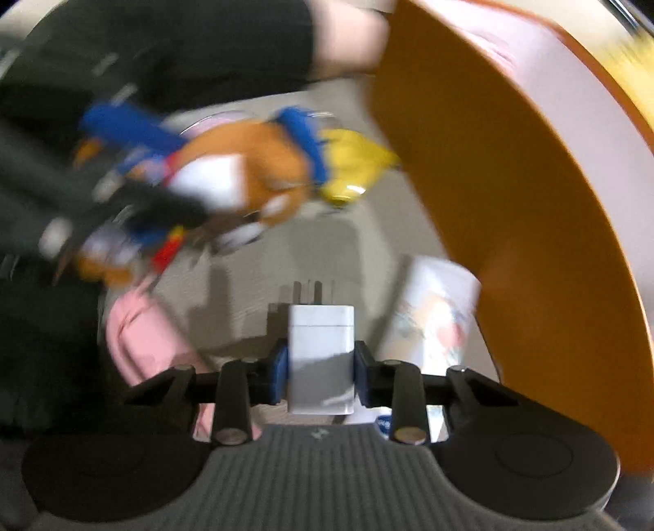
### I'm checking: the point at (395, 225) further than 4 in from the camera? True or false?
True.

### How far would I have to move to get from the white plug charger at (321, 335) to the point at (511, 293) in a straight line?
3.9 in.

### Where along the depth axis is the white plug charger at (321, 335), counting from the camera?
4.8 in.

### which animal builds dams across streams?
Beavers build dams across streams using branches and mud.

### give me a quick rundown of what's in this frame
A black gripper is at the bottom of the view, with a small white block with metal prongs between its jaws. Behind it, out of focus, are a brown and white plush toy with blue parts, a pink item, a yellow shiny thing and a white printed tube or packet on a pale surface. A big curved orange-brown panel fills the right side, and there's dark fabric or gear on the left.

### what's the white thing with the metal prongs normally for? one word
charging

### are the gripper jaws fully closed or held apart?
held apart

